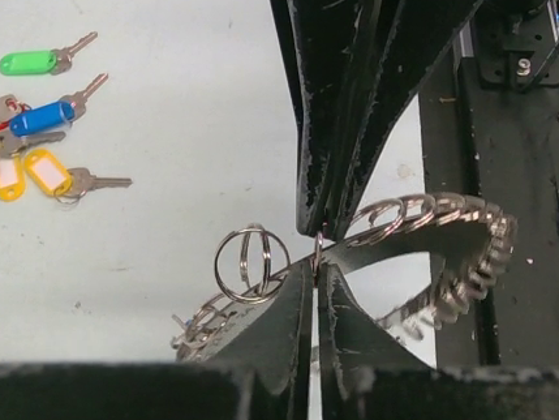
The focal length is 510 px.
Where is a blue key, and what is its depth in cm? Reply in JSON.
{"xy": [57, 112], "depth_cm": 40.0}
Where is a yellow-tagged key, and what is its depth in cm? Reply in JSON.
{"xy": [46, 170], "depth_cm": 38.7}
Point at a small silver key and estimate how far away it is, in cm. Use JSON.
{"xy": [63, 54], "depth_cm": 43.2}
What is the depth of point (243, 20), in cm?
45.4
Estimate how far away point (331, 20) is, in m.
0.10
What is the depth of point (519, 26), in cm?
44.5
